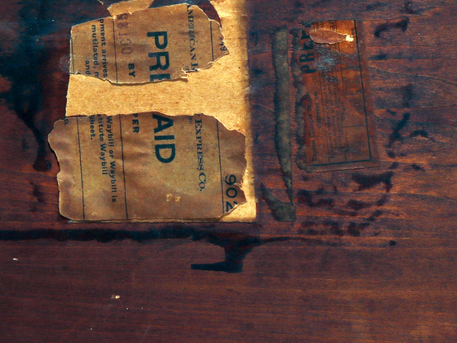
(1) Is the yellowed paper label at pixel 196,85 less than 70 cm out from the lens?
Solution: yes
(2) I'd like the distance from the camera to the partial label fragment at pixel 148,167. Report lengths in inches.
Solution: ~13.9 in
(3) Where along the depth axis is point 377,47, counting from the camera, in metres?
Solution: ~0.344 m
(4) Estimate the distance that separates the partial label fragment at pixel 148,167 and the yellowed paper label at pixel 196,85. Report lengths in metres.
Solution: ~0.041 m
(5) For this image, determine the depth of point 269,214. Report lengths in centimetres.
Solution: ~35.1 cm
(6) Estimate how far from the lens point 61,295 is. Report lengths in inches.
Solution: ~14.1 in
